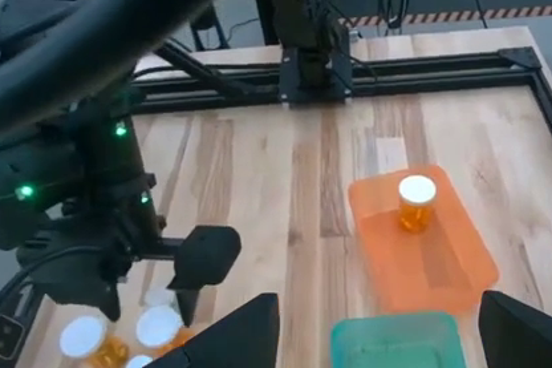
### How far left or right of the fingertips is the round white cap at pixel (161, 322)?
It comes to 19.7 centimeters left.

